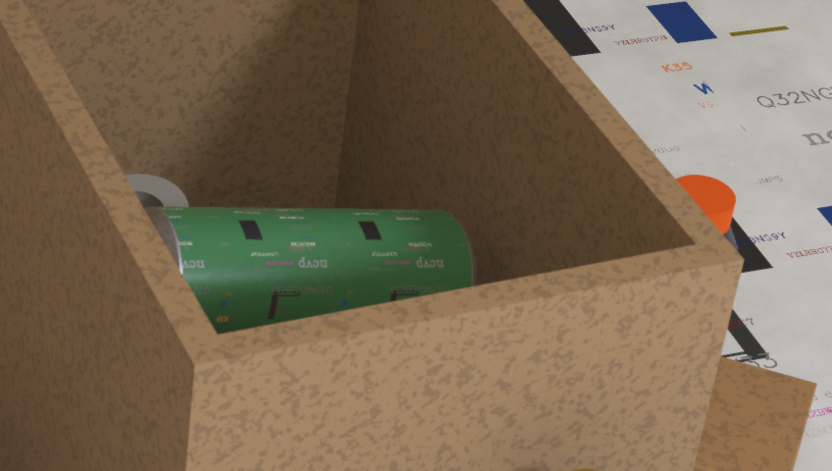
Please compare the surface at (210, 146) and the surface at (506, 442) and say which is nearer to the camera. The surface at (506, 442).
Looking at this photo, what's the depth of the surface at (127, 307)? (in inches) 33.0 inches.
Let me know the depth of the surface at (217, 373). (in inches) 31.1 inches.
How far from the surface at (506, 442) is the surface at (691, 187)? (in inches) 11.2 inches.
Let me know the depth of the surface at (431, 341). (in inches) 32.3 inches.
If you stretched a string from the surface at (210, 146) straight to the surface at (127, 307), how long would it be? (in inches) 11.1 inches.
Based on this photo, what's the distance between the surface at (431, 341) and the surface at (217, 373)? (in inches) 2.9 inches.
